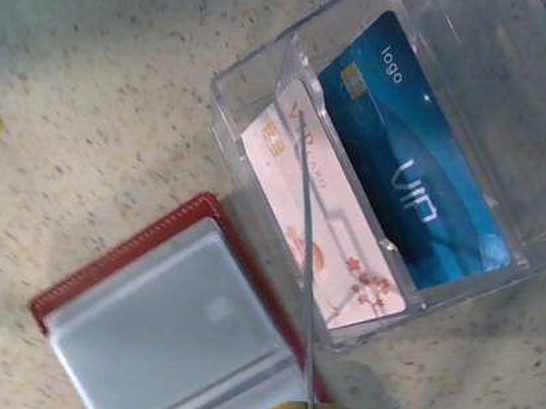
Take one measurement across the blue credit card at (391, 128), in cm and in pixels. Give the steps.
Actual size ~ 8.4 cm
Edges: (351, 44), (464, 276)
Size in the image = sqrt((464 - 351)**2 + (276 - 44)**2) = 258 px
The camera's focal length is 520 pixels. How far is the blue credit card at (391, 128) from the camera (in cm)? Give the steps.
Depth = focal length * actual size / size in the image = 520 * 8.4 / 258 = 16.9 cm
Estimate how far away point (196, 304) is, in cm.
22.1
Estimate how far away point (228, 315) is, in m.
0.218
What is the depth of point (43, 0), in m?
0.240
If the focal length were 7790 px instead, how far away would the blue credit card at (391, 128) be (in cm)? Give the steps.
Depth = focal length * actual size / size in the image = 7790 * 8.4 / 258 = 253.6 cm
